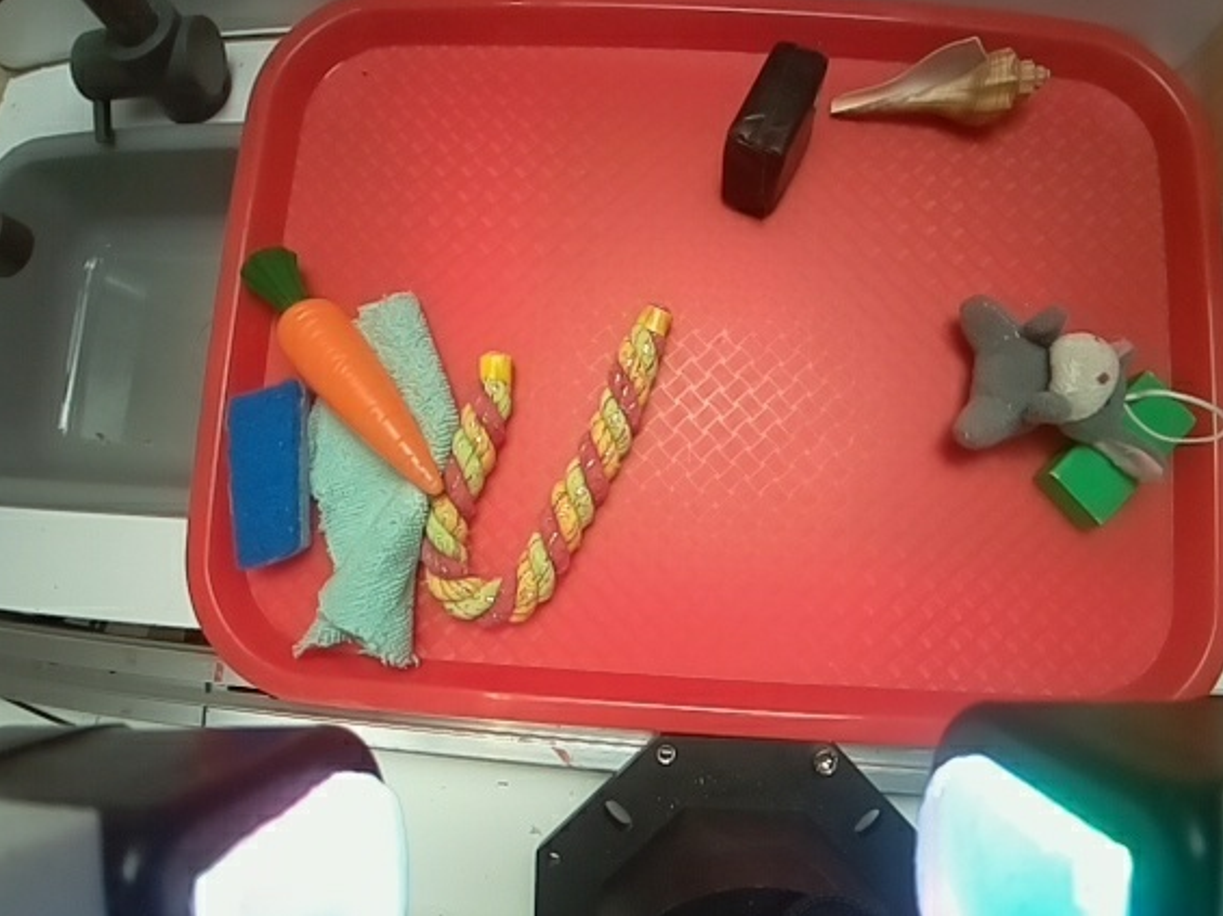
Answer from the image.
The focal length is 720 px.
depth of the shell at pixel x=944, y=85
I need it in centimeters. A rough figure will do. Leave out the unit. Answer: 28
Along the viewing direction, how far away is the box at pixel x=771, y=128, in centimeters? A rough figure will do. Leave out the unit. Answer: 26
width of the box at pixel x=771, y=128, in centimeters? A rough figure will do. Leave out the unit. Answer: 3
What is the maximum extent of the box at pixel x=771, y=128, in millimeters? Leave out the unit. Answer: 65
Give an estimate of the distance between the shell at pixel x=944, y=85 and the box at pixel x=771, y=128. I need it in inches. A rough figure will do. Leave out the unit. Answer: 3
